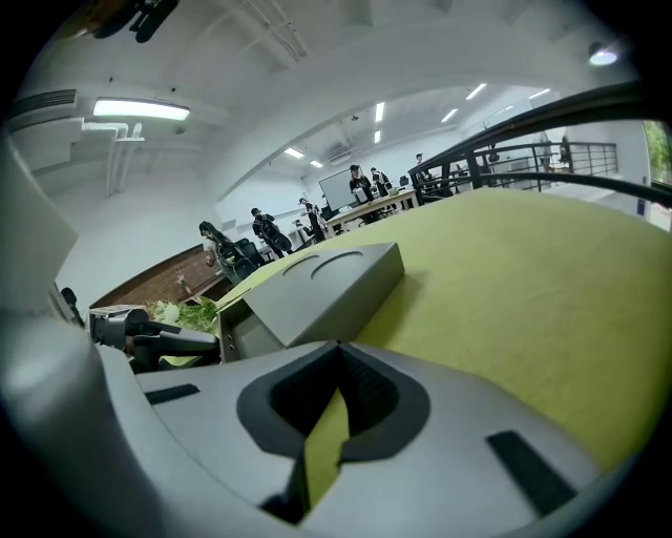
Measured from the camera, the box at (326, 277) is 0.19m away.
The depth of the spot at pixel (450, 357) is 0.09m.
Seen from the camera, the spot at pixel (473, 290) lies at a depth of 0.13m.
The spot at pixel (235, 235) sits 3.10m from the camera.
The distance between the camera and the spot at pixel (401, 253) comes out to 0.28m.
